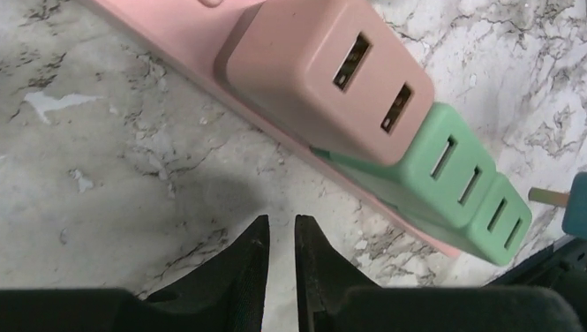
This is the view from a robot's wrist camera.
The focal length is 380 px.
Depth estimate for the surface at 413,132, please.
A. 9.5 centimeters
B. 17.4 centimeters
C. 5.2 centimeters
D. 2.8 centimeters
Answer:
A
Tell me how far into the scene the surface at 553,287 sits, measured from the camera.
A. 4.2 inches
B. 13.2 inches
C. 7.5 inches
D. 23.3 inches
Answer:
B
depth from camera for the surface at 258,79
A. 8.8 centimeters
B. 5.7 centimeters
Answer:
A
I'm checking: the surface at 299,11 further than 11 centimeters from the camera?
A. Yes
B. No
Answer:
B
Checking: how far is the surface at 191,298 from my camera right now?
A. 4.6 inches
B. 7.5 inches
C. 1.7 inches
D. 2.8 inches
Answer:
D
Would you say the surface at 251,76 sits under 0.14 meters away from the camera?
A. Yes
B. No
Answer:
A
